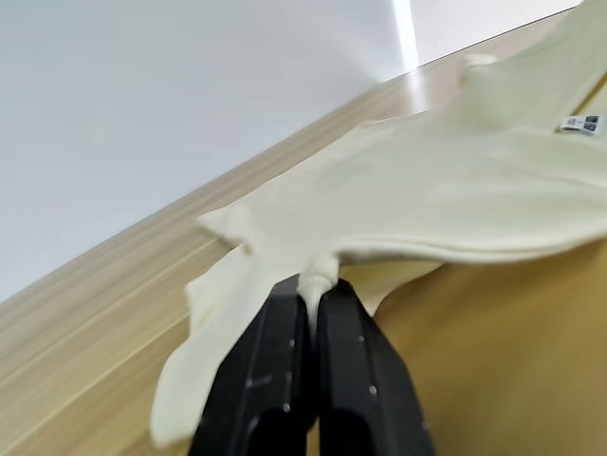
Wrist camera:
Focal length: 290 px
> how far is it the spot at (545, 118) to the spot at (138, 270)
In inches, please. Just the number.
16.5
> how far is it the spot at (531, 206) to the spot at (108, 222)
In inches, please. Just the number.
23.4
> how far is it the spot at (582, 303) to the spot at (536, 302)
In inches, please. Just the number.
0.7
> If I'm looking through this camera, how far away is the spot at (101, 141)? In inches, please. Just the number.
19.0
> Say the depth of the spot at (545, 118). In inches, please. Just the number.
8.6
